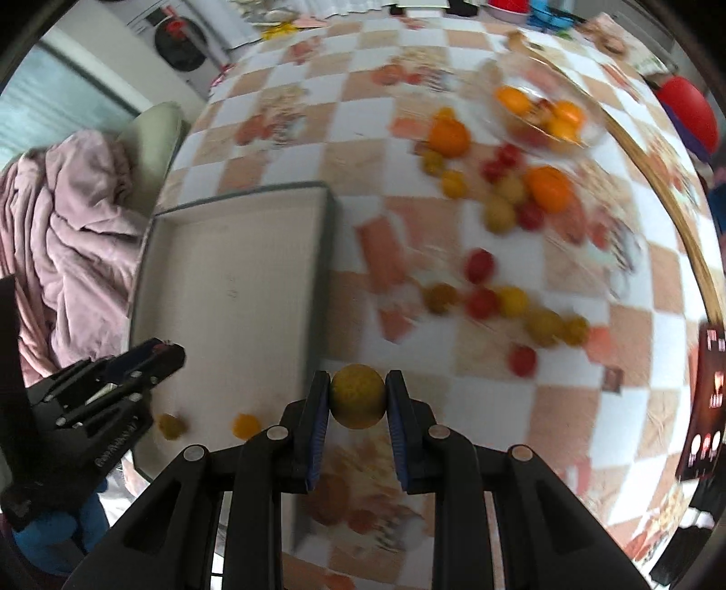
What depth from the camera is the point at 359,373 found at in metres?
0.109

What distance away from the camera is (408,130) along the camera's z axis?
21.7 centimetres

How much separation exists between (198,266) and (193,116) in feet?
4.350

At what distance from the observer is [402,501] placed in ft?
0.560

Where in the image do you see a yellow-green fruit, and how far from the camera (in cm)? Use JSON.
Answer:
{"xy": [357, 396], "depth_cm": 10.5}

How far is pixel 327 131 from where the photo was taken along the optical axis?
239 millimetres

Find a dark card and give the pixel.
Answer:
(708, 404)

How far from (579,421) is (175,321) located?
371 mm

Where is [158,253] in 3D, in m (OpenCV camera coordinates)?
(-0.220, -0.062, 0.249)

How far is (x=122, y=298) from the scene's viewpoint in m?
0.453

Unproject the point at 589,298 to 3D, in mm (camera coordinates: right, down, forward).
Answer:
(177, -9, 158)

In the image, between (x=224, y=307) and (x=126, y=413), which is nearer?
(x=126, y=413)

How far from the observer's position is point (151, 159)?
514 mm

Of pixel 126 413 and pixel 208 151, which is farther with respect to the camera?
pixel 208 151

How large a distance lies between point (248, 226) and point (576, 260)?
28.1cm

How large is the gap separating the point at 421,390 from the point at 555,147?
21.7 cm

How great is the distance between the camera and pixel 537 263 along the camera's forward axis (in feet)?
0.569

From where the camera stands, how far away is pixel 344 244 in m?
0.213

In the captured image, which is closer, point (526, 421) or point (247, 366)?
point (526, 421)
